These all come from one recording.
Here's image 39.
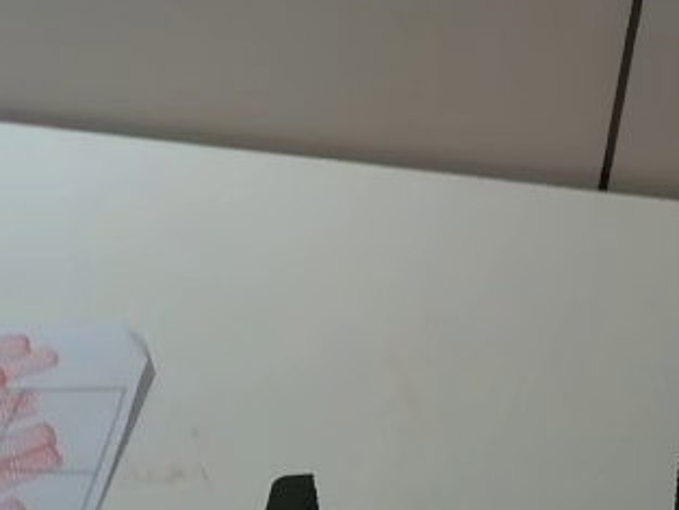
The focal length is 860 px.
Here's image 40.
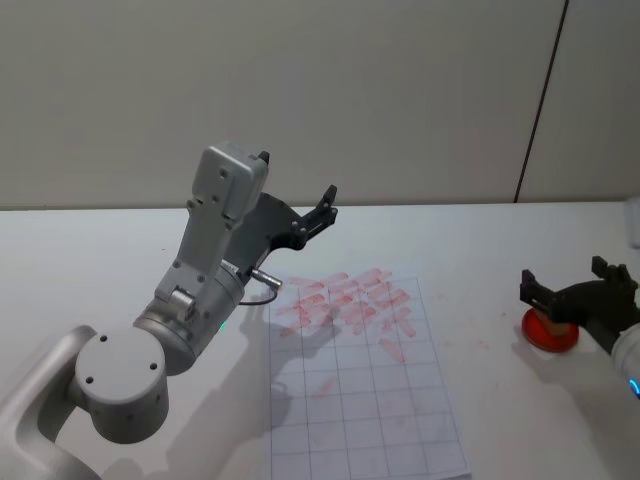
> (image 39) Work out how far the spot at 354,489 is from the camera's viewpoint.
30.4 cm
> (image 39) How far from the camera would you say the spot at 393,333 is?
35.3 cm
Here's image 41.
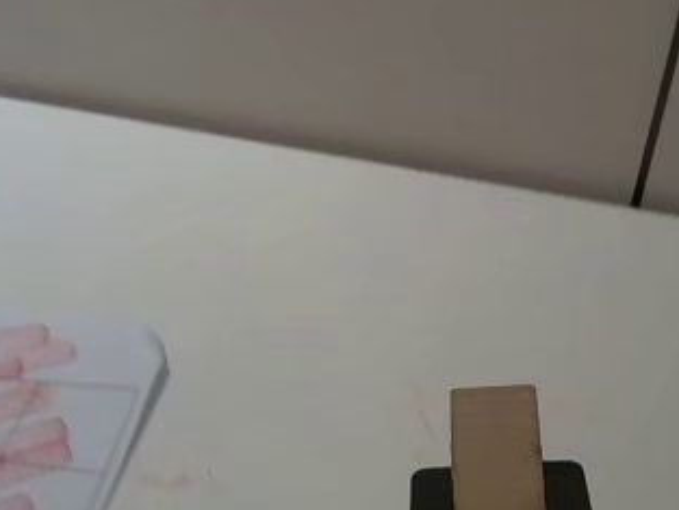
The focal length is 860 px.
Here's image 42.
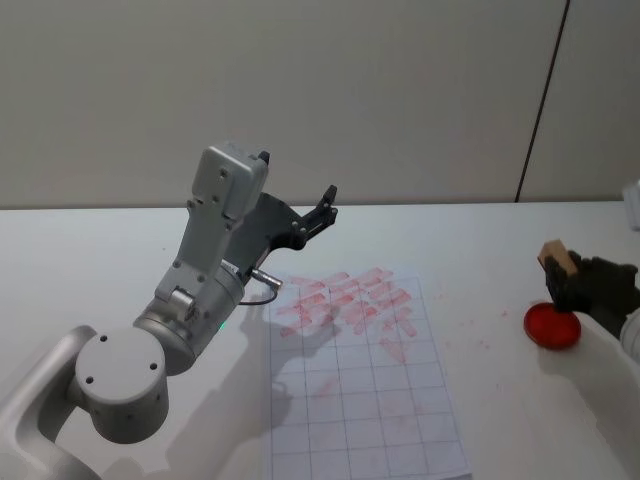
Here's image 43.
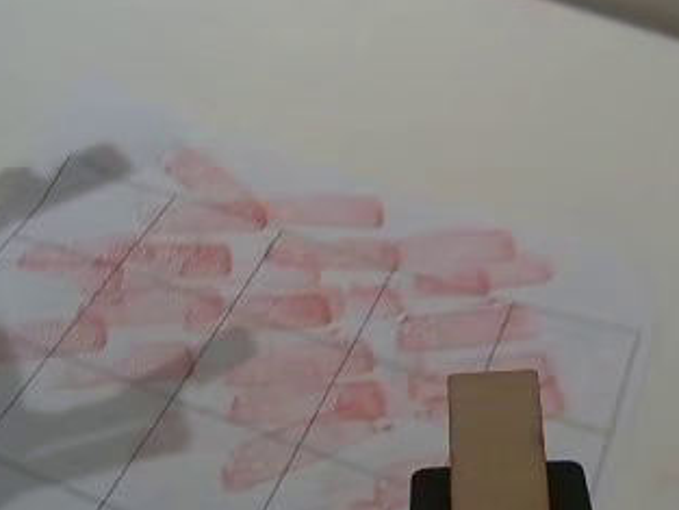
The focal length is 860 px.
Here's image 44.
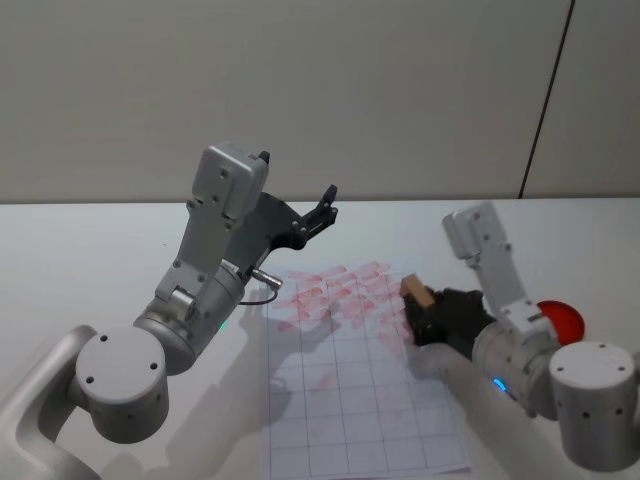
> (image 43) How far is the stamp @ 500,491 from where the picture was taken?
15.2 cm
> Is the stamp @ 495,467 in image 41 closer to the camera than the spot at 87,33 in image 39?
Yes
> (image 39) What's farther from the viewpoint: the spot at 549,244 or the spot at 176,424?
The spot at 549,244
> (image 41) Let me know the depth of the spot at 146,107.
47.7 cm
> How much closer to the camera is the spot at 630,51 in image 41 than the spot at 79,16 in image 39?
7.6 cm
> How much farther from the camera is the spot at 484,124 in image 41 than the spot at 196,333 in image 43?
13.7 cm
